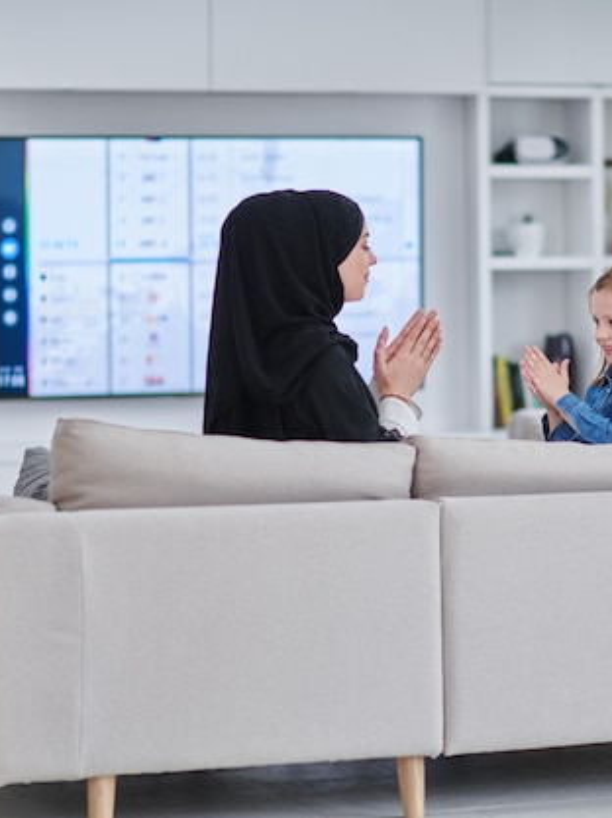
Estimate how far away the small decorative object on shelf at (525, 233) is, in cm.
741.8
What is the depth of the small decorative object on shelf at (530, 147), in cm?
735.2
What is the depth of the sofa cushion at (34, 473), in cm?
387.5
